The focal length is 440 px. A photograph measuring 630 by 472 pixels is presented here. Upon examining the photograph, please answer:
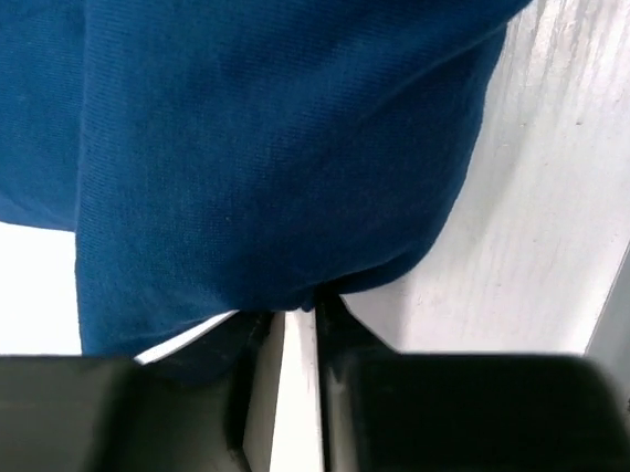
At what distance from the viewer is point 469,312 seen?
147mm

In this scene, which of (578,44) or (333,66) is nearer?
(333,66)

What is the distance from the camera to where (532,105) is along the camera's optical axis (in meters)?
0.117

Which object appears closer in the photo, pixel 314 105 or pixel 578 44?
pixel 314 105

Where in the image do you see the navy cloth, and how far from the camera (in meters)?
(269, 135), 0.084 meters

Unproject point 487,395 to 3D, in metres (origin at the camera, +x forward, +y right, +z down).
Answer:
(0.033, 0.013, 0.012)

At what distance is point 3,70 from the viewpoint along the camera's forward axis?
0.378 ft

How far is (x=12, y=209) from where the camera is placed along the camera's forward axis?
13.9cm

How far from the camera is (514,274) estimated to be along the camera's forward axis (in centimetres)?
13.8

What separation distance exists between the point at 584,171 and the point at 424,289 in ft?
0.194

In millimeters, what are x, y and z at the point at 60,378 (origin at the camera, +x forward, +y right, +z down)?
(34, -20, 11)

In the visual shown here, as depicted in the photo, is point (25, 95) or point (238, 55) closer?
point (238, 55)

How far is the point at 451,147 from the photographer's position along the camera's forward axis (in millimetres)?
102

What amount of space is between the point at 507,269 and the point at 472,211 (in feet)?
0.075

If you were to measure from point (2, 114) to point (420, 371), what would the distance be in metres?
0.135

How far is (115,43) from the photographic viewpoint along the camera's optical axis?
0.259ft

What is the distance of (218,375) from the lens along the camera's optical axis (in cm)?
6.8

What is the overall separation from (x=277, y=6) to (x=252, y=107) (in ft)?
0.059
